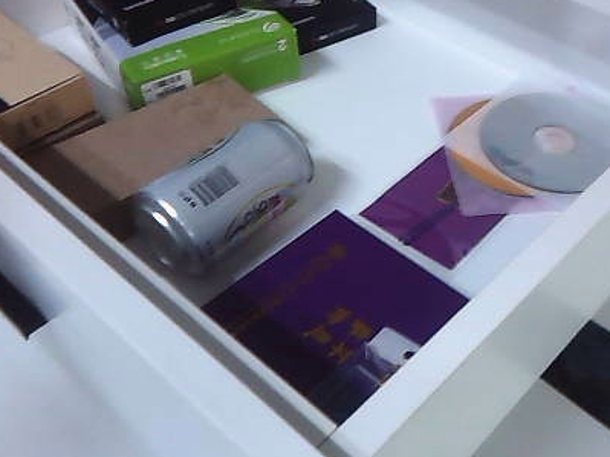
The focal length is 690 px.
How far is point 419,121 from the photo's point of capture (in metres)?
0.581

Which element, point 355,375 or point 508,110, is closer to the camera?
point 355,375

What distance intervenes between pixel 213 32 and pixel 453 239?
26.6cm

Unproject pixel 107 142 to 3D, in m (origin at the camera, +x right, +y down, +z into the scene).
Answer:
(-0.141, -0.061, 0.526)

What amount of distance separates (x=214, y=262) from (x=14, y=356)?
0.279 m

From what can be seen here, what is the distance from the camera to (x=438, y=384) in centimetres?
28.1

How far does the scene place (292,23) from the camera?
63.0 centimetres

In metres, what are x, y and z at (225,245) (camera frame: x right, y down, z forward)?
(-0.051, 0.011, 0.456)

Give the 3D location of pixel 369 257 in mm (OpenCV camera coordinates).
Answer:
(43, 20, 465)

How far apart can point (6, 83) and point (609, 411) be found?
56.5cm

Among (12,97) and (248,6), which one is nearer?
(12,97)

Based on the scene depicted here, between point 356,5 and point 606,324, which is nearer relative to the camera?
point 606,324

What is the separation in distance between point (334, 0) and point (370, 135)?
6.47 inches

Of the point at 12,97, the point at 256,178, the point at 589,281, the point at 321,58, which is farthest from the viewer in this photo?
the point at 321,58

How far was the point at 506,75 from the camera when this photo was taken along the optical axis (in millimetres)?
613

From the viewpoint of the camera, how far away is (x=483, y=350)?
0.997 feet

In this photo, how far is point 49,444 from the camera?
57.8 cm

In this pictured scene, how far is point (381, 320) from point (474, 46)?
309 mm

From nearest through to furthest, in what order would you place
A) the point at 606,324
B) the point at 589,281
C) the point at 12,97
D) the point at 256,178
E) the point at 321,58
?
the point at 589,281
the point at 256,178
the point at 12,97
the point at 606,324
the point at 321,58

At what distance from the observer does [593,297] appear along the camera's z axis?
0.432m

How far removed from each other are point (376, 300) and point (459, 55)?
12.18 inches

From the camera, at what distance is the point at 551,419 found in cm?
56.7

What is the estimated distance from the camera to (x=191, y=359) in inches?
10.99
